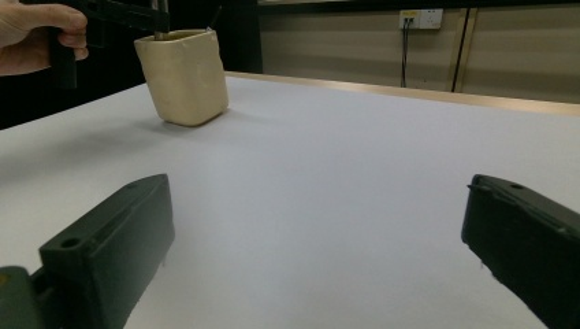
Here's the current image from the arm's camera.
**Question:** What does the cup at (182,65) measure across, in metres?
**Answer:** 0.097 metres

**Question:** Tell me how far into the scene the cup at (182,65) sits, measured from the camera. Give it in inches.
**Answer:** 13.7 inches

